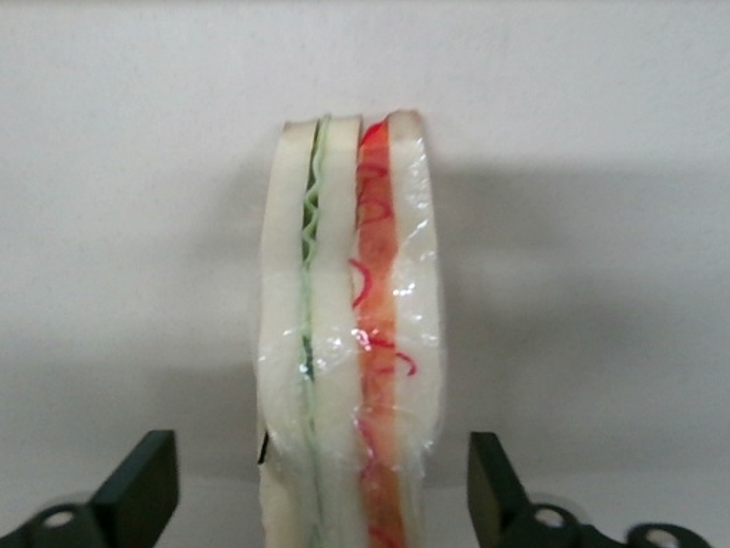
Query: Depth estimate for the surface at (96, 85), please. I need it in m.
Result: around 0.185 m
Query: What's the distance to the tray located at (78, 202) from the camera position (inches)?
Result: around 7.8 in
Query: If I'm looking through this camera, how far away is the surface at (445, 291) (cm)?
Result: around 20.8 cm
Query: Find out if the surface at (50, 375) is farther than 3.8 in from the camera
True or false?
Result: true
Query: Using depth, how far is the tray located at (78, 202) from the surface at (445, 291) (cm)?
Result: around 13.7 cm
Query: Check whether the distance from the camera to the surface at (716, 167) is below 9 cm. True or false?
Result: false
